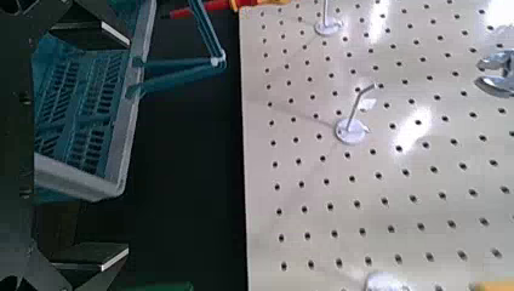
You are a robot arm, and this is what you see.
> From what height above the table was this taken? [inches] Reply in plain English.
The camera is 12.6 inches above the table.
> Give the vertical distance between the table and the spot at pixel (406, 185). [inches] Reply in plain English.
Measured up from the table, the spot at pixel (406, 185) is at 0.6 inches.
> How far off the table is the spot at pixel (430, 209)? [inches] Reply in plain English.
Measured up from the table, the spot at pixel (430, 209) is at 0.6 inches.
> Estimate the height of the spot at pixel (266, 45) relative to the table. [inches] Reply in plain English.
Measured up from the table, the spot at pixel (266, 45) is at 0.7 inches.
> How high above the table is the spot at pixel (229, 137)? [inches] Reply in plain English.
Relative to the table, the height of the spot at pixel (229, 137) is 0.0 inches.
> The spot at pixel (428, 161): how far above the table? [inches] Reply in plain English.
Relative to the table, the height of the spot at pixel (428, 161) is 0.6 inches.
